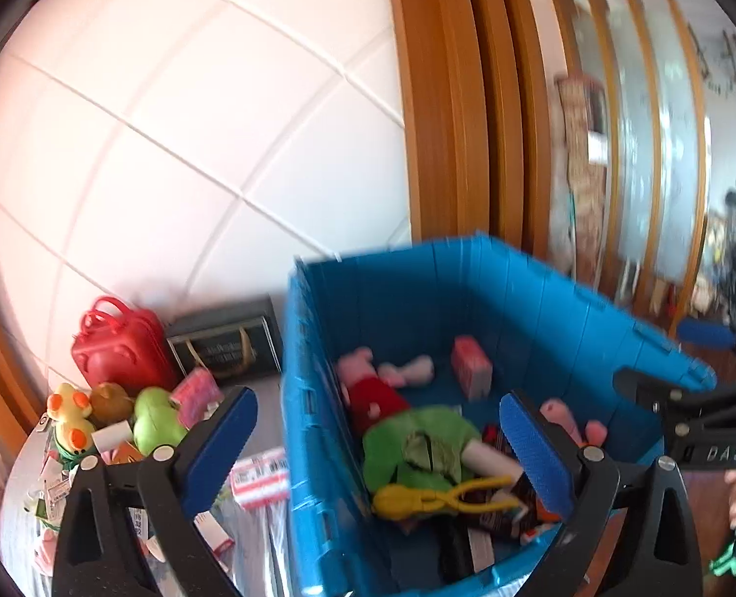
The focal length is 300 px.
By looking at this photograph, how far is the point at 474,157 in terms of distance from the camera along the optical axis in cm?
71.2

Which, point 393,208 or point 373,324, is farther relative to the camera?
point 393,208

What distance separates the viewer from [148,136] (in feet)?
1.812

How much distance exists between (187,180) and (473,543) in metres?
0.970

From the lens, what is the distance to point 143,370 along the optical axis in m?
0.589

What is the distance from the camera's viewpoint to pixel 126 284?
26.21 inches

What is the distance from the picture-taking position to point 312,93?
665mm

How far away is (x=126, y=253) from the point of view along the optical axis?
0.638 m

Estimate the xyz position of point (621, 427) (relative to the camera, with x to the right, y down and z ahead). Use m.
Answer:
(0.352, 0.179, 0.282)

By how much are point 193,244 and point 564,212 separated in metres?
1.159

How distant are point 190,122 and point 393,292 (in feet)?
2.255

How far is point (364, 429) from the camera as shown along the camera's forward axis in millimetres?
506

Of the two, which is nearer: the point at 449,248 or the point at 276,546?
the point at 276,546

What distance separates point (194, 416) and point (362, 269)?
19.25 inches

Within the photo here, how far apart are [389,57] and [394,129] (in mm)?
238

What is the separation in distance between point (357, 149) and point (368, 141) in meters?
0.041

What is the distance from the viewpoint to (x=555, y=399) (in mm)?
428

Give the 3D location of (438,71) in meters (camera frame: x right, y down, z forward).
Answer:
(0.185, -0.614, 0.630)

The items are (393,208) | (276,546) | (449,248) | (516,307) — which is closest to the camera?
(276,546)

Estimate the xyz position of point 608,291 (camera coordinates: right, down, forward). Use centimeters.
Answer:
(102.4, -3.6, 99.3)

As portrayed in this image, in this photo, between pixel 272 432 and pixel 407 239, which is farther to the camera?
pixel 407 239

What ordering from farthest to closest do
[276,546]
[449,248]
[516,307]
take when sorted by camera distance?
[449,248] > [516,307] > [276,546]

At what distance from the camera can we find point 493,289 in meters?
0.612
